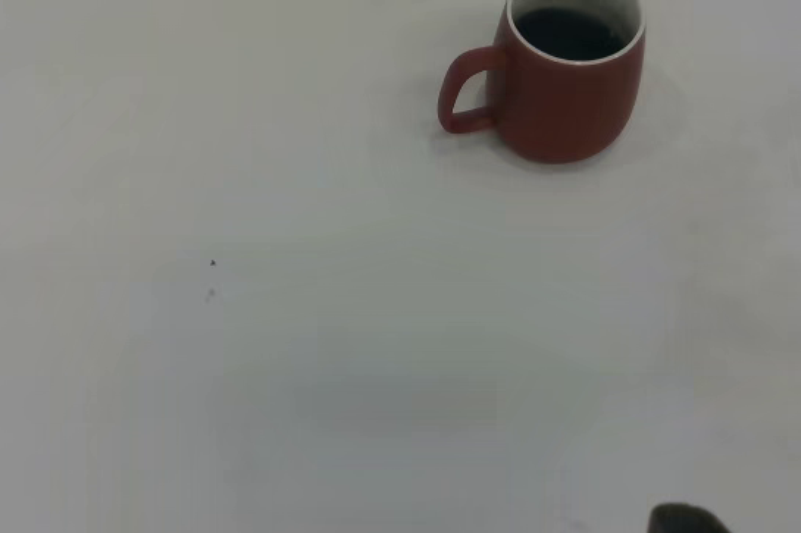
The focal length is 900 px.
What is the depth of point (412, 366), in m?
0.517
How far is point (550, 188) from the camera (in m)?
0.573
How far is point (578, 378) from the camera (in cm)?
51.3
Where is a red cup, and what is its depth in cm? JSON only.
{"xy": [556, 109], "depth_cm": 53.2}
